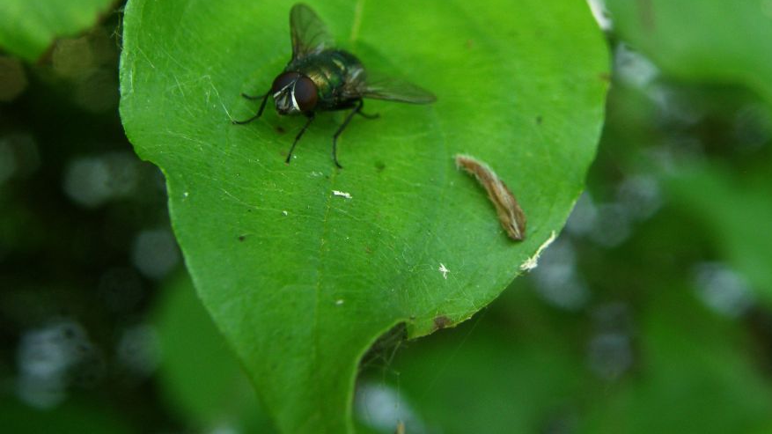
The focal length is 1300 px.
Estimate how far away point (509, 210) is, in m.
0.083
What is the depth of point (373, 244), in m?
0.080
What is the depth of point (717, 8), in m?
0.113
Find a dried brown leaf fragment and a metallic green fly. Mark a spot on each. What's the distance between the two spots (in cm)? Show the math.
Dried brown leaf fragment: at (496, 195), depth ≈ 8.4 cm
Metallic green fly: at (327, 80), depth ≈ 9.5 cm
Offset across the image ≈ 1.4 cm
Depth offset = 9.5 - 8.4 = 1.1 cm
Straight-line distance = sqrt(offset across the image^2 + depth offset^2) = sqrt(1.4^2 + 1.1^2) = 1.8 cm
